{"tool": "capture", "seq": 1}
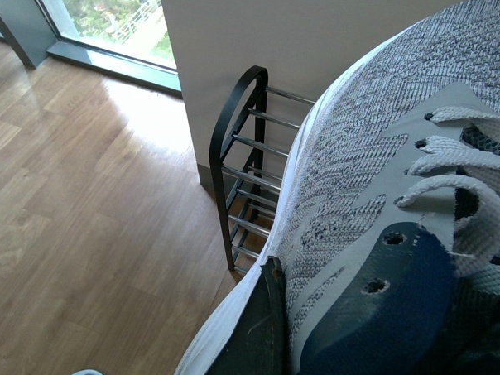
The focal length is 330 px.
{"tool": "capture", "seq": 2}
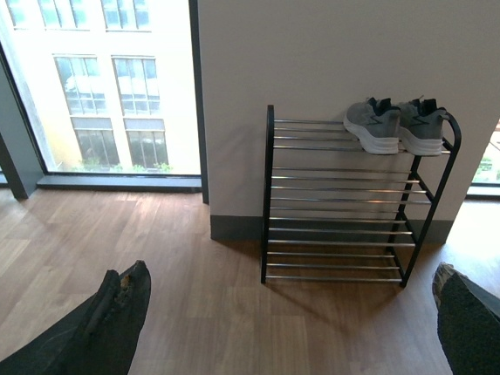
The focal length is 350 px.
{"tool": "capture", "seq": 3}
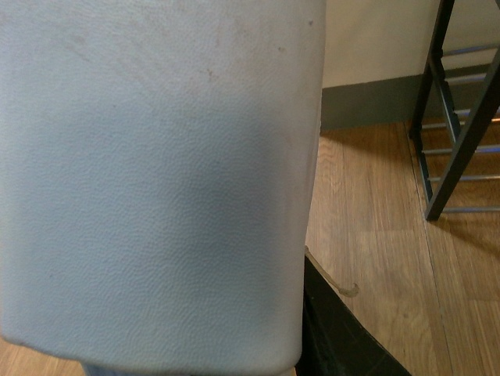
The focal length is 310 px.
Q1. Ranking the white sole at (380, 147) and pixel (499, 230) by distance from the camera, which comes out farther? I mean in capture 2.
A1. Pixel (499, 230) lies farther out.

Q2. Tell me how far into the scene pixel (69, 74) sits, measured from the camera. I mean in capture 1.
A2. 135.8 centimetres from the camera.

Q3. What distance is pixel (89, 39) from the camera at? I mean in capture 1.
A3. Estimated at 137.0 centimetres.

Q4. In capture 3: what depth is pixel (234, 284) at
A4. Around 6.0 centimetres.

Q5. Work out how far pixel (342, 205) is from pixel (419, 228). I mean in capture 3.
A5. Somewhere around 13.6 centimetres.

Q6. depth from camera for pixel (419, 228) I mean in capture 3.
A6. The camera is 53.4 centimetres from pixel (419, 228).

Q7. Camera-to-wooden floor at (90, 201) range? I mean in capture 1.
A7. Roughly 101.6 centimetres.

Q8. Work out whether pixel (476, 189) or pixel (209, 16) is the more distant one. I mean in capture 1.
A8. I think pixel (209, 16).

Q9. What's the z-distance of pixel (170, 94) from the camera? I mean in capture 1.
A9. The camera is 127.0 centimetres from pixel (170, 94).

